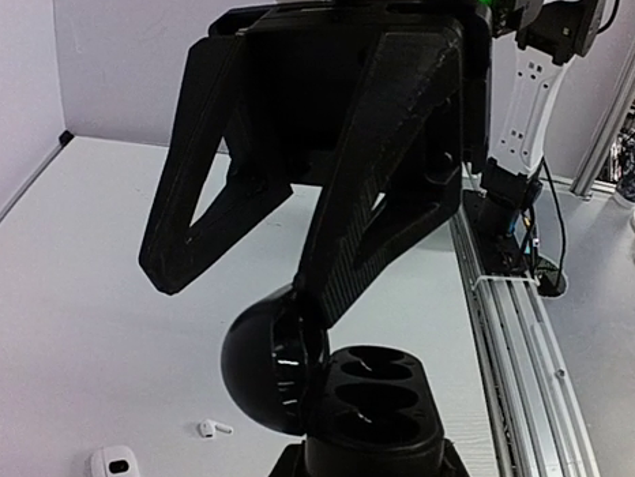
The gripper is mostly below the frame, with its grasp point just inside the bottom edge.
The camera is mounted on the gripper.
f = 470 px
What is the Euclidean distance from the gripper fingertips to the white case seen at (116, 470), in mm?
371 millimetres
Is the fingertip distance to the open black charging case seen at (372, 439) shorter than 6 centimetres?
yes
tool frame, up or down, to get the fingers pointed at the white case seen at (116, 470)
down
